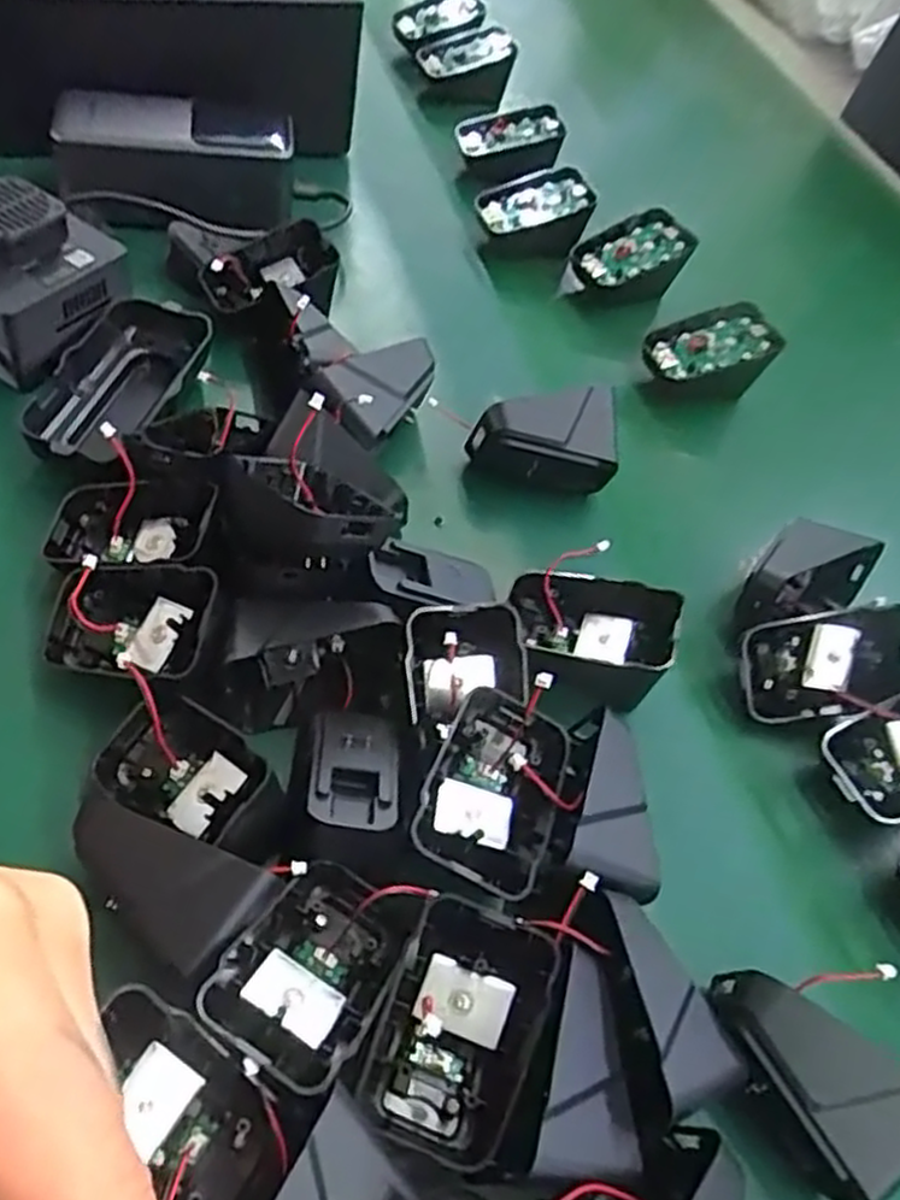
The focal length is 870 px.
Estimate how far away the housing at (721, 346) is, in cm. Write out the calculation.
Opposite edges: (652, 380), (781, 334)
Physical size ≈ 7.9 cm
Apparent size = √((781 - 652)² + (380 - 334)²) = 137 px
Distance from the camera = focal length · physical size / apparent size = 870 · 7.9 / 137 = 50.2 cm
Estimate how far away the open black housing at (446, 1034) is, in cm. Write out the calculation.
Opposite edges: (508, 918), (413, 1150)
Physical size ≈ 7.6 cm
Apparent size = √((508 - 413)² + (1150 - 918)²) = 251 px
Distance from the camera = focal length · physical size / apparent size = 870 · 7.6 / 251 = 26.3 cm
